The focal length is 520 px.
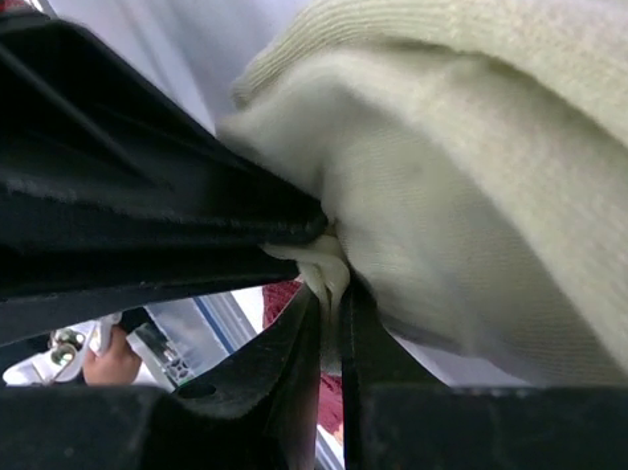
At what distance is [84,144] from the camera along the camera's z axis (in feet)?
0.356

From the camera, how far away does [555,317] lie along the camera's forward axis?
0.077 meters

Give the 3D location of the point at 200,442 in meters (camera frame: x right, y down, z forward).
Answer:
(-0.009, 0.016, 0.042)

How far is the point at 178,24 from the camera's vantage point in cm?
15.0

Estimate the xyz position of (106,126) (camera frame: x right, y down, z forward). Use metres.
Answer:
(-0.047, -0.025, 0.120)

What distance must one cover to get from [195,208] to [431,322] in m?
0.054

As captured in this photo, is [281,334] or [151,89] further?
[151,89]

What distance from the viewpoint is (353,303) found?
12.1cm

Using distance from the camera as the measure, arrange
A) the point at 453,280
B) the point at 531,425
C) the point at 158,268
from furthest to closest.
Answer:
the point at 158,268 → the point at 453,280 → the point at 531,425

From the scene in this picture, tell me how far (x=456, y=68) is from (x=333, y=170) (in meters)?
0.048

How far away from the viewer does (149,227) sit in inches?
4.06

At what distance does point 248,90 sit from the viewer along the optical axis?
110 mm

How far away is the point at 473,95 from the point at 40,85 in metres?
0.089

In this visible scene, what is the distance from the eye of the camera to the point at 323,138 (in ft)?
0.341

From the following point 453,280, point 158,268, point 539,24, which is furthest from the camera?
point 158,268

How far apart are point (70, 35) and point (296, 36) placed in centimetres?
6.6

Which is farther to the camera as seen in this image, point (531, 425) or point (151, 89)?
point (151, 89)

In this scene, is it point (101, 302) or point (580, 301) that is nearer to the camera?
point (580, 301)

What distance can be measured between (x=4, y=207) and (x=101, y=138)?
0.024m

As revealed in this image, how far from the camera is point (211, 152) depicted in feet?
0.400

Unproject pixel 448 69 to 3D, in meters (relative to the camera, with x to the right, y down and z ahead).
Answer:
(0.017, -0.022, 0.066)

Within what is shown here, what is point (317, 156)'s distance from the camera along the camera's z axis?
111 millimetres

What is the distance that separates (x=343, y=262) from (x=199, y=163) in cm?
4.1
